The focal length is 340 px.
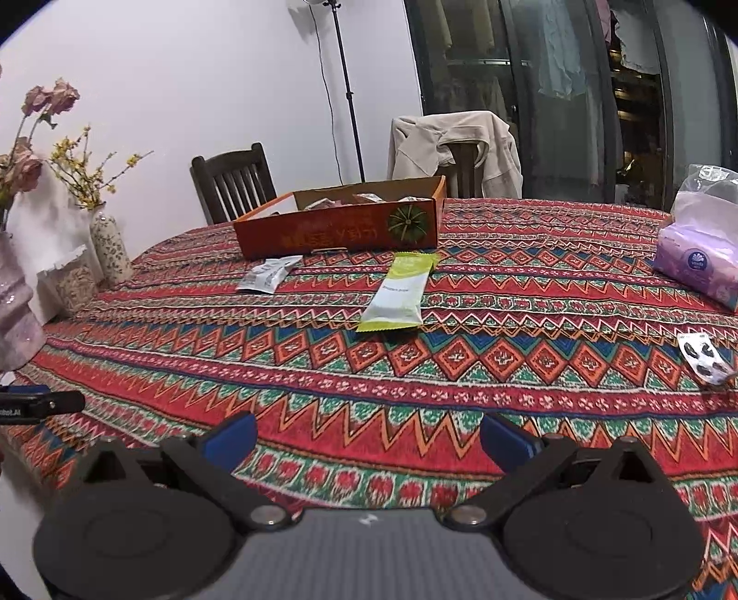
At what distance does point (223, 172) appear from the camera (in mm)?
1030

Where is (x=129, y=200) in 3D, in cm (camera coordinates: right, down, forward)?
(-66.6, -36.8, 72.3)

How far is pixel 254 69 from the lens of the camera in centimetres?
108.6

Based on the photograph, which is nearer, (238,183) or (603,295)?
(603,295)

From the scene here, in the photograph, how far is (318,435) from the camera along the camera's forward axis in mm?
209

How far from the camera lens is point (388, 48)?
1447 millimetres

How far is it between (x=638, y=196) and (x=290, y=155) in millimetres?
3331

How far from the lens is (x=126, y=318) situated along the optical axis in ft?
1.406

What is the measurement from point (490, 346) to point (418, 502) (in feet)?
0.472

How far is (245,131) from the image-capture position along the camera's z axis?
1.122 metres

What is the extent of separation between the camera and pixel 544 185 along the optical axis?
192.0 centimetres

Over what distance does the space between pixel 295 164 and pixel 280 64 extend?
54.2cm

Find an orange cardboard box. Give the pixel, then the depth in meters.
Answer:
(337, 229), 0.472 meters

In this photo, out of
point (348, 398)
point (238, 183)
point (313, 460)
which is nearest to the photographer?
point (313, 460)

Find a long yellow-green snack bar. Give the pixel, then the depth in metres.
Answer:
(401, 291), 0.315 metres

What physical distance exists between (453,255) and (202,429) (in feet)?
1.138

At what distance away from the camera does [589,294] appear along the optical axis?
301 mm

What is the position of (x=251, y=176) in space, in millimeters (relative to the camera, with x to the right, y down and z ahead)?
(-466, -613, 1187)

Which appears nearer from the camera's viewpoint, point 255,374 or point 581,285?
point 255,374

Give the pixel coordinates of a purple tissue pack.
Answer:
(697,268)

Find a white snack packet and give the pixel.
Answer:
[270, 273]
